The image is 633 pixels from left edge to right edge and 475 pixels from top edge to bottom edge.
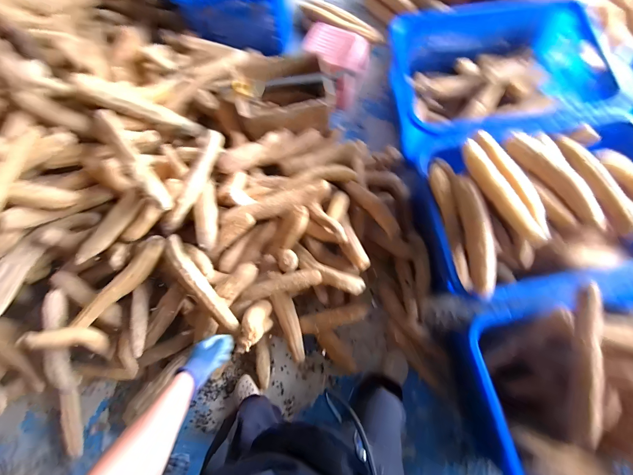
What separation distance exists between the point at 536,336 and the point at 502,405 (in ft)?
0.905

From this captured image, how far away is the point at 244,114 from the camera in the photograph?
53.21 inches

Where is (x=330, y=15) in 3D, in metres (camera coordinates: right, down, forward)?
(0.086, -1.380, 1.862)

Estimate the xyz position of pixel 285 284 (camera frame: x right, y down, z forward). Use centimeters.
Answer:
(-11.2, 16.6, 105.9)

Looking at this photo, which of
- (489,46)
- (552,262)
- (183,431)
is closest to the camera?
(552,262)

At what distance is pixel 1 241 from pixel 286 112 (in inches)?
47.56

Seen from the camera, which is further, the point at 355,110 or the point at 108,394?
the point at 355,110

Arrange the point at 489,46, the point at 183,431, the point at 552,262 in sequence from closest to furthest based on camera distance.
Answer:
the point at 552,262 < the point at 183,431 < the point at 489,46

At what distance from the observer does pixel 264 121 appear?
4.589ft

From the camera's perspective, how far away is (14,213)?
106.7 centimetres

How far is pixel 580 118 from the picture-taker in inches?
46.19

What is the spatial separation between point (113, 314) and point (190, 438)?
0.597 meters

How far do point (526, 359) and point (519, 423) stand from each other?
21.1cm

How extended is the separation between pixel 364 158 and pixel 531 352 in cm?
98.5

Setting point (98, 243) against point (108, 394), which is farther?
point (108, 394)

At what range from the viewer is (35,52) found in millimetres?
1365

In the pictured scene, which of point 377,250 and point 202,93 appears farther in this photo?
point 202,93

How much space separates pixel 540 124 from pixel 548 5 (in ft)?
1.893

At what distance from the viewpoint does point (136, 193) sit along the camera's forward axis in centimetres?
106.2

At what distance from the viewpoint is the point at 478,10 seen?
4.537 ft

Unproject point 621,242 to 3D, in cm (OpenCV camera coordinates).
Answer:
(107.4, 1.7, 105.5)

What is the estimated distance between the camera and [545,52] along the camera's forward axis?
4.599ft

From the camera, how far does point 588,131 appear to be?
1093 mm
